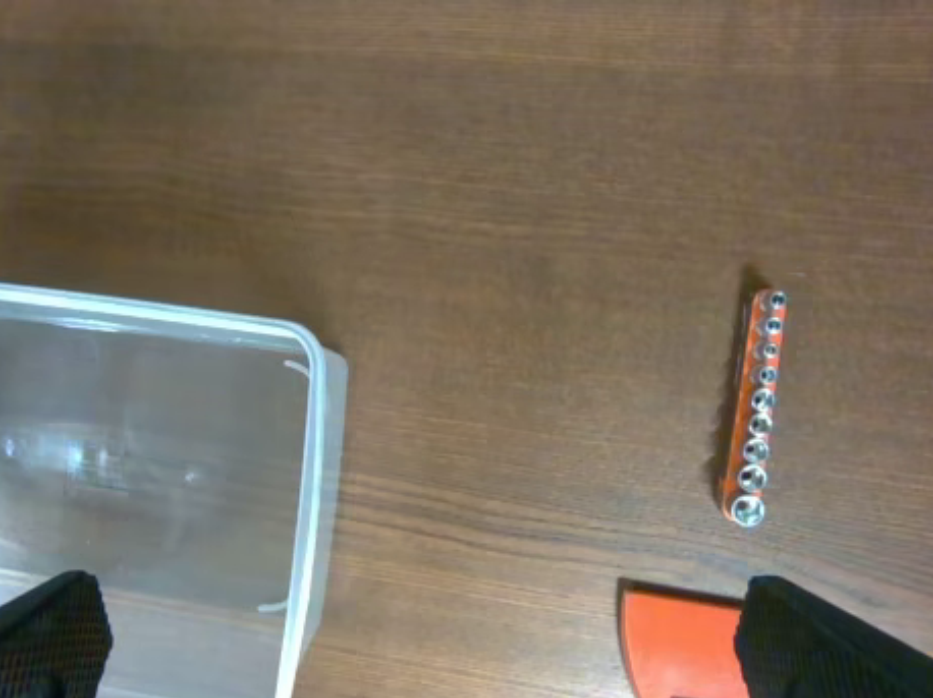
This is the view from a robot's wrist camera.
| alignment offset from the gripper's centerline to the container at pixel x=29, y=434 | left 239 mm, then down 136 mm |
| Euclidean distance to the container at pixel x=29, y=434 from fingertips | 390 mm |
